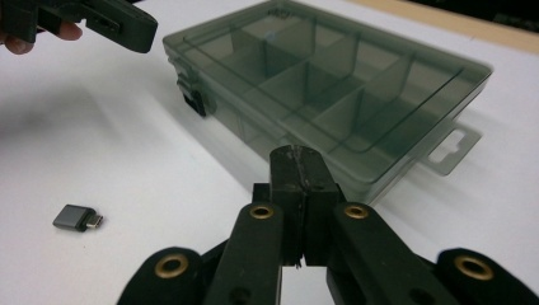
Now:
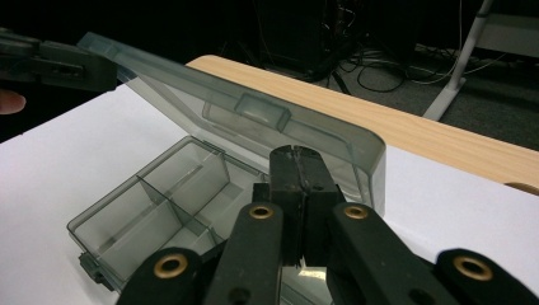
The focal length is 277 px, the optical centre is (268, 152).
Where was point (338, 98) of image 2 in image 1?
[425, 11]
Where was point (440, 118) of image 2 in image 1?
hidden
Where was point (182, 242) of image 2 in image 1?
[266, 93]
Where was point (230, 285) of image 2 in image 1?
on the gripper
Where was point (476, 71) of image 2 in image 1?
out of view
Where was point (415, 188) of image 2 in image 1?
[518, 78]
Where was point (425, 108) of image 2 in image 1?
hidden
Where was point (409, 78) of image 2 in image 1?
hidden
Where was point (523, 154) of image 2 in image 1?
out of view
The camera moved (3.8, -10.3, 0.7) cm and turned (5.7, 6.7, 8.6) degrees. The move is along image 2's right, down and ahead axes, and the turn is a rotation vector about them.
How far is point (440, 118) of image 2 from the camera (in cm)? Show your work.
Same point in image 1: hidden, so can't triangulate
Depth ≈ 129.2 cm
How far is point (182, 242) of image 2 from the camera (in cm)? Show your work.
Same point in image 1: (266, 93)
Lens distortion: small
With the camera's turn undone = (266, 93) rotated by (-5.7, -6.7, -8.6) degrees = (227, 124)
Disparity in y = 124 − 242 = -118 px
Pixels from centre = 124 − 152 = -28 px
Depth = (focal length × move down − pixels from centre × move ahead) / disparity = (277 × (-10.3) − (-28) × 0.7) / (-118) = (-2853.1 − (-19.6)) / (-118) = -2833.5 / (-118) = 24.0 cm
